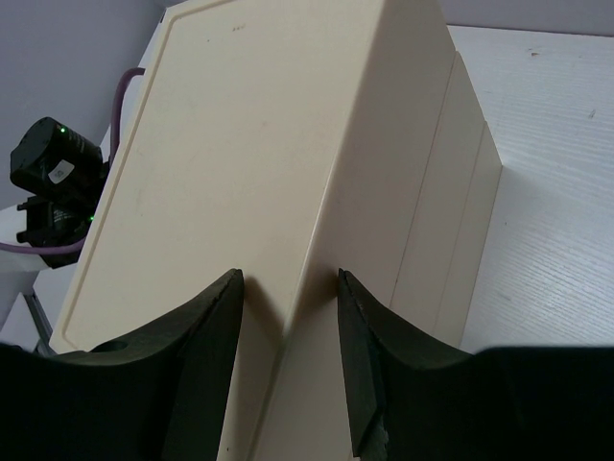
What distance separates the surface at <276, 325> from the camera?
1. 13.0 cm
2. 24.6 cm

1

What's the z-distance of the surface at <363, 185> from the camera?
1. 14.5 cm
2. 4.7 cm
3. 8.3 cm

1

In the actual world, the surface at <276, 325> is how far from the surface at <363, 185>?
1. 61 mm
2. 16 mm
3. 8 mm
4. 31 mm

1

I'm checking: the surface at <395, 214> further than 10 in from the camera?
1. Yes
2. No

2

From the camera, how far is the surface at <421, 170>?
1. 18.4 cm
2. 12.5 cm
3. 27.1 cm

1

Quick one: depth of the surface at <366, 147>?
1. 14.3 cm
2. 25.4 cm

1

